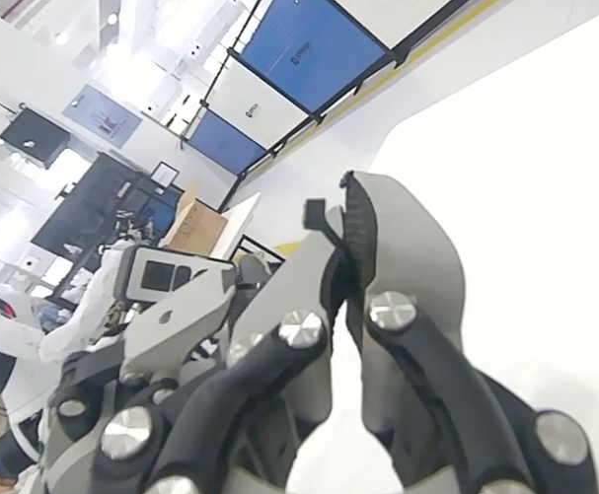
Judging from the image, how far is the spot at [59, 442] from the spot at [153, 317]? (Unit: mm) 65 millimeters
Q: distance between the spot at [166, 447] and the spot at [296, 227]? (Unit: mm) 2938 millimeters
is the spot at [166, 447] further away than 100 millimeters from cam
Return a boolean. False
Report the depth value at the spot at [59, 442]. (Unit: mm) 193 millimeters
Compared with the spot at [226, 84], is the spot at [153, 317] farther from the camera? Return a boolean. False
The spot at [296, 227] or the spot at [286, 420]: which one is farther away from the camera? The spot at [296, 227]
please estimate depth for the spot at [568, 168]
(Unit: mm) 332 millimeters
